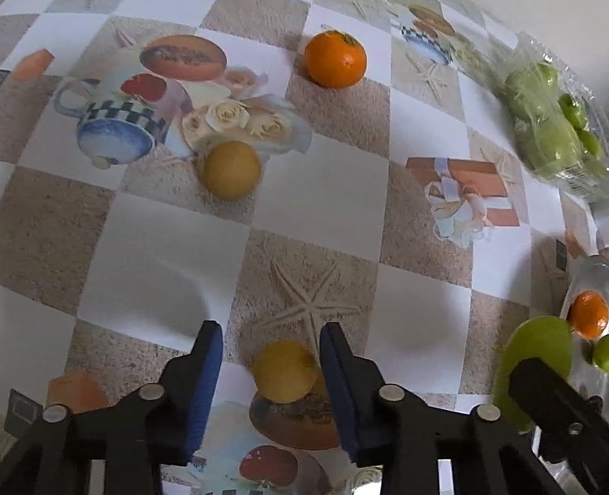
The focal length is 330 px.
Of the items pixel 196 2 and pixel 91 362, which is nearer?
pixel 91 362

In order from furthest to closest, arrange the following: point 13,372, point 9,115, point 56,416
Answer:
point 9,115
point 13,372
point 56,416

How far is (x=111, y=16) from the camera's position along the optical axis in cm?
15.3

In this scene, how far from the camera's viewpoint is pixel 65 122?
0.13 meters

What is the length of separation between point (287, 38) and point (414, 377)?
0.701 ft

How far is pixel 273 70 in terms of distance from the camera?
0.573ft

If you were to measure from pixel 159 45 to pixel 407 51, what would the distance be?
0.591ft

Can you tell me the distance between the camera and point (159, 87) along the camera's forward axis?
15.1 cm

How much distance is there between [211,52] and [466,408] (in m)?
0.26

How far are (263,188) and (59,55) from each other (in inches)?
6.33

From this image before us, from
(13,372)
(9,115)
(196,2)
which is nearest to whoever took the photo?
(13,372)

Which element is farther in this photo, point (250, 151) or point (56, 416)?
point (250, 151)

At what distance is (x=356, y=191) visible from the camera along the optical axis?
0.17 m

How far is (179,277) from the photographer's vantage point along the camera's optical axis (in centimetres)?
13.4

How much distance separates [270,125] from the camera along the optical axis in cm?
16.3

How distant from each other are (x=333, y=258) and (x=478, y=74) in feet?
0.77

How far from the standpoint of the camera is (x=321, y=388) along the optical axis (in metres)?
0.14

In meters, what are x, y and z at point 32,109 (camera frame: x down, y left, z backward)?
(-0.079, 0.150, -0.126)

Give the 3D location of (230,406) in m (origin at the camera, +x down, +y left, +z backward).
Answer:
(0.068, 0.030, -0.126)

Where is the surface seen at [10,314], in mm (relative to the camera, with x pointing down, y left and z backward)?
(32, 132, -103)

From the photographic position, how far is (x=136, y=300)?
0.13 metres

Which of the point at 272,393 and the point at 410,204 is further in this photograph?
the point at 410,204

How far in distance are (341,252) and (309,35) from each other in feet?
0.49
